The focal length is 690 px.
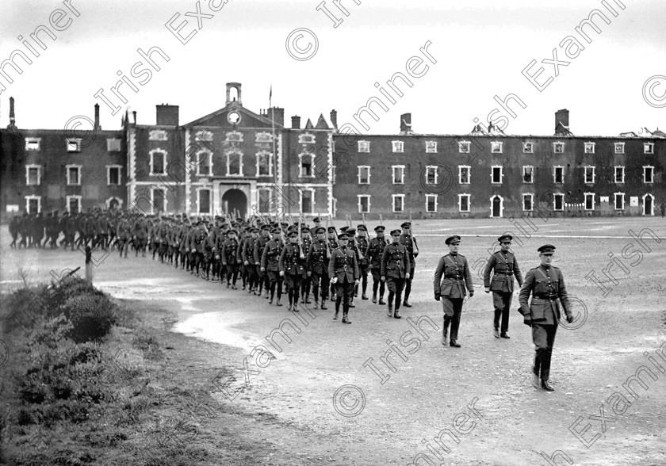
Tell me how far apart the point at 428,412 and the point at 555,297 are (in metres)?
2.79

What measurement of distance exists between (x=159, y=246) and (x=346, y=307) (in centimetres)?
1611

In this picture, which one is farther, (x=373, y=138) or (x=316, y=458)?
(x=373, y=138)

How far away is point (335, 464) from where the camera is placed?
703 centimetres

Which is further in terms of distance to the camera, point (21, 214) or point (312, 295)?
point (312, 295)

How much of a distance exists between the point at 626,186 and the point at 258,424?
215ft

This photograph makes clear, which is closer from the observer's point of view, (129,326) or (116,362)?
(116,362)

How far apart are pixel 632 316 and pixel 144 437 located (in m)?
11.2

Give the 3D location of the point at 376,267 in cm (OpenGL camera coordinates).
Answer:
(112, -90, -1803)

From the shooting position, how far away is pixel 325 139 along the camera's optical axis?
202 ft

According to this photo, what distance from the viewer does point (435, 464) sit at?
7.08 m

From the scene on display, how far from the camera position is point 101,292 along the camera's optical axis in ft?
55.3

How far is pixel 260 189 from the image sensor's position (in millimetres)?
59656

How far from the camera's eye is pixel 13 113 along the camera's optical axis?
444 centimetres

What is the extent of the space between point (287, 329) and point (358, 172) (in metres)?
49.8

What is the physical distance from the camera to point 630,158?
220 feet

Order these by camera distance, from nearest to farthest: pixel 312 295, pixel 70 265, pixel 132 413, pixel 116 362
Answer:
pixel 132 413
pixel 116 362
pixel 312 295
pixel 70 265

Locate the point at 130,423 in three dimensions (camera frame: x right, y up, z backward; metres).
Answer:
(-2.46, -2.31, -8.43)

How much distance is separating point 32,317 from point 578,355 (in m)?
8.53

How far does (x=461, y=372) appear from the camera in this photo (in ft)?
34.8

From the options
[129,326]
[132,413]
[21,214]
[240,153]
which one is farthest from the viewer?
[240,153]

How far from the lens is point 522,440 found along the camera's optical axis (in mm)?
7633

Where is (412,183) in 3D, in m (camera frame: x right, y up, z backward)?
(7.36, 4.58, -64.12)
